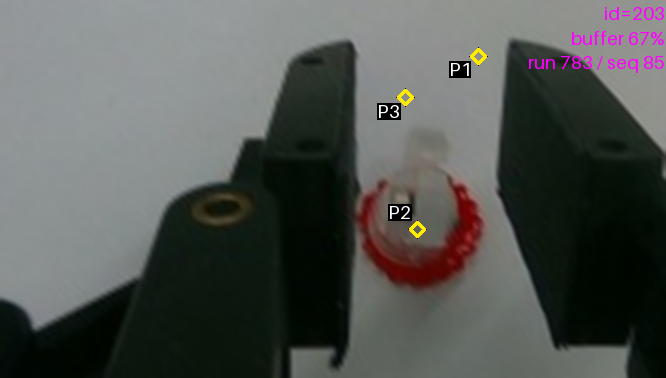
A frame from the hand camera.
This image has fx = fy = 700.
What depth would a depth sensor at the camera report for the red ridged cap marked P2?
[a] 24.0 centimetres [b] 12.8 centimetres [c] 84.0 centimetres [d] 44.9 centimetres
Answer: b
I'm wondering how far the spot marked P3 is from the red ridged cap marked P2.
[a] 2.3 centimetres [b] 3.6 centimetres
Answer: b
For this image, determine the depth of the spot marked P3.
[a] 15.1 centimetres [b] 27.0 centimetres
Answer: a
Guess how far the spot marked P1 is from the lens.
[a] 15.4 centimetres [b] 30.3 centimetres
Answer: a
